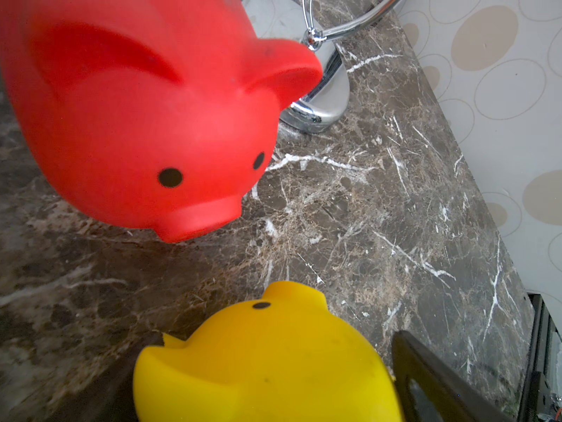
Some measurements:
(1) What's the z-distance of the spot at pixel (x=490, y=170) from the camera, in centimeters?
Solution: 54.1 centimeters.
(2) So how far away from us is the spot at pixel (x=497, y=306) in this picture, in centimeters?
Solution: 39.2 centimeters.
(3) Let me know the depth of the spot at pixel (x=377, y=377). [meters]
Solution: 0.073 meters.
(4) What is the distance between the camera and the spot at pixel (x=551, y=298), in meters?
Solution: 0.523 meters.
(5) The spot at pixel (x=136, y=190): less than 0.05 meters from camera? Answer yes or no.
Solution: No.
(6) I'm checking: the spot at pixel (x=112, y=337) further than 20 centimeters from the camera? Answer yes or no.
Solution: No.
